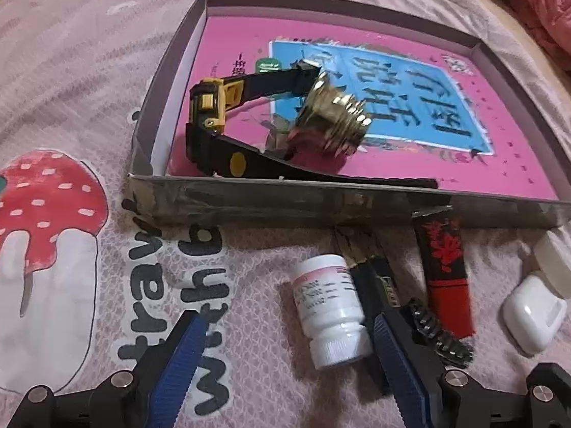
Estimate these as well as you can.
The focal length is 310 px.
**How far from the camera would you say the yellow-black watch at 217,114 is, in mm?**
The yellow-black watch at 217,114 sits about 126 mm away.

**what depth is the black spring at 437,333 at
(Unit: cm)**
That's 13.0 cm.

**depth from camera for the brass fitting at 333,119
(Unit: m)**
It's 0.140 m away.

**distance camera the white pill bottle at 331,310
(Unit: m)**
I'd estimate 0.123 m.

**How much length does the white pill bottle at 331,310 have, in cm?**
It measures roughly 4.7 cm.

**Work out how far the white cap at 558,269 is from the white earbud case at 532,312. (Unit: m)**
Straight line: 0.037 m.

